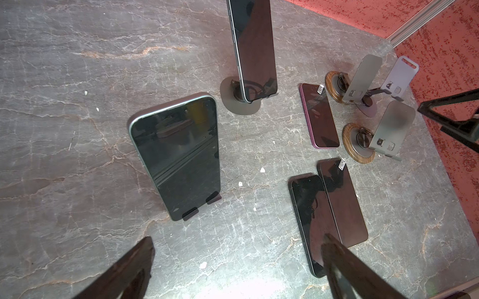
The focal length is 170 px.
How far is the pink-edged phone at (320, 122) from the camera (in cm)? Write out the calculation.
Actual size ≈ 14.4 cm
Endpoints: (311, 84), (327, 148)
Apparent size = √((327 - 311)² + (148 - 84)²) = 66 px
Distance = focal length × actual size / apparent size = 170 × 14.4 / 66 = 37.1 cm
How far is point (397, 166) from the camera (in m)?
0.423
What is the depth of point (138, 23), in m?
0.306
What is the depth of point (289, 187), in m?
0.303
